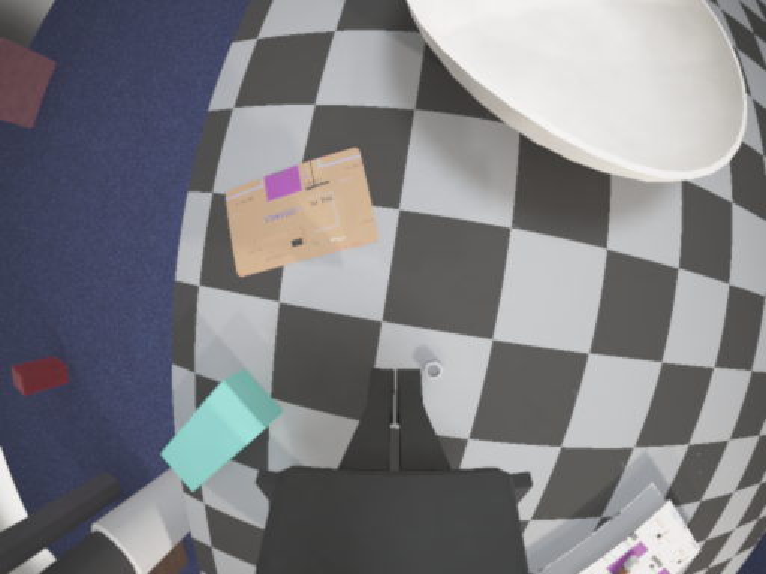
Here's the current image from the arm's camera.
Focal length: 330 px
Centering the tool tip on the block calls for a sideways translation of 9.7 cm left.
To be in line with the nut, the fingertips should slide 2.1 cm right.
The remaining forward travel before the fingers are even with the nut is 2.1 cm.
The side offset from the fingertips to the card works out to 5.2 cm left.
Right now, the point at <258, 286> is 9.7 cm from the gripper tips.
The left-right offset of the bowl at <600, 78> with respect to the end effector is 12.5 cm right.
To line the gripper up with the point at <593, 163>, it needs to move 7.5 cm right.
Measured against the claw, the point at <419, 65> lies right.
